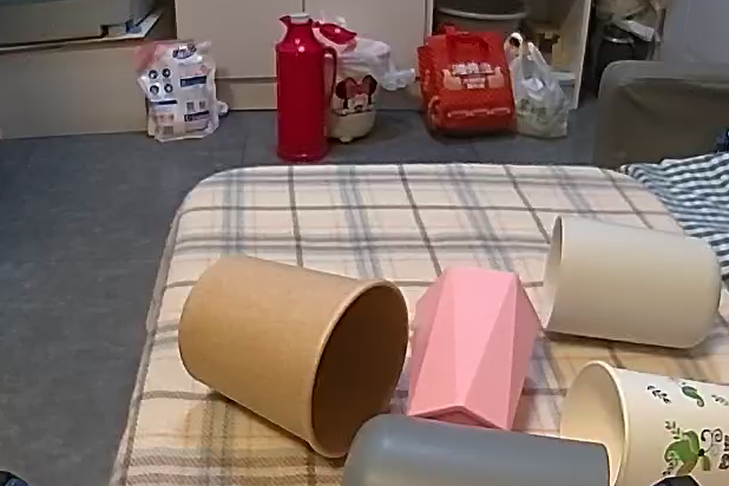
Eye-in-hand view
The horizontal direction the brown paper cup at x=306, y=347 must move in the image to reach the large white cup at x=659, y=426 is right.
Looking at the image, the brown paper cup at x=306, y=347 is positioned relative to the large white cup at x=659, y=426 in this vertical direction: up.
